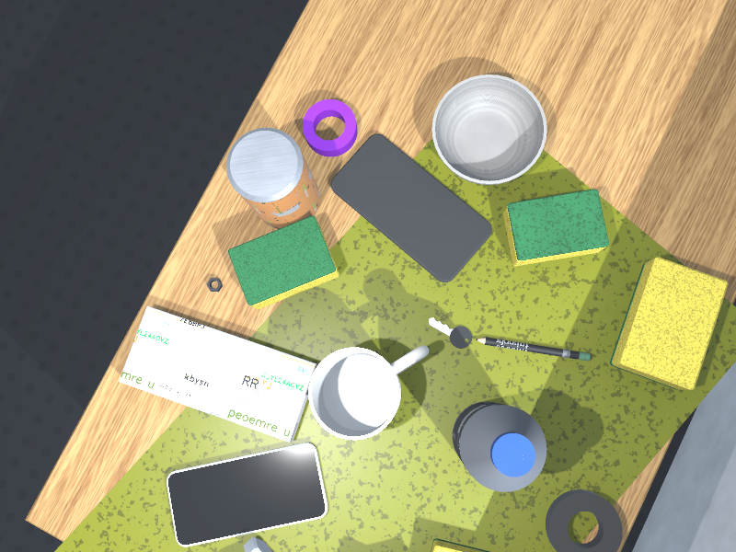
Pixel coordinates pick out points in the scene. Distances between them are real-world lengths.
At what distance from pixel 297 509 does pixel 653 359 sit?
1.163 feet

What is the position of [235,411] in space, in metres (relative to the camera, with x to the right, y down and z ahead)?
(-0.125, 0.128, 0.693)

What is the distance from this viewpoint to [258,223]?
2.438 feet

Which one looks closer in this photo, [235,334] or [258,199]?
[258,199]

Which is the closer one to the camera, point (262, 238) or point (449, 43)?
point (262, 238)

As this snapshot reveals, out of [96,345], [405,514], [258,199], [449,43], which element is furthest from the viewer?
[96,345]

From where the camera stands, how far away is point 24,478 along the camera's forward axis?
58.24 inches

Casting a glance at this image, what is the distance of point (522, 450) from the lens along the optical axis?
1.692ft

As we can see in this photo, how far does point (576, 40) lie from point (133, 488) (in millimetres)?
626

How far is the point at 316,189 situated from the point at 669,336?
1.158 feet

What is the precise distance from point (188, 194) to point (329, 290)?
90.4cm

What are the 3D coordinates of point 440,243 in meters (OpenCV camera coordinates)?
(0.071, -0.032, 0.720)

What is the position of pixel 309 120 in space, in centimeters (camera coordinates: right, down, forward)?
(-5.8, -15.5, 73.6)

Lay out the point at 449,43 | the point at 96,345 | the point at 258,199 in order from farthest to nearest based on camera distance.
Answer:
the point at 96,345
the point at 449,43
the point at 258,199

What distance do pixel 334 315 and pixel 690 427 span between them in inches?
38.40

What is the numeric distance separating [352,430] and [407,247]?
18.4 cm

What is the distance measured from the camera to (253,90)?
157.1 cm

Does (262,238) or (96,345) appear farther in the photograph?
(96,345)

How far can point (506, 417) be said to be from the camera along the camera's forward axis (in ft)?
1.835

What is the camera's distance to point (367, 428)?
70.3 centimetres

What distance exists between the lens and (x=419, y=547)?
27.08 inches

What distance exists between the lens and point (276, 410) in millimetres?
691

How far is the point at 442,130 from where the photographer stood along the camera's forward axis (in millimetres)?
728
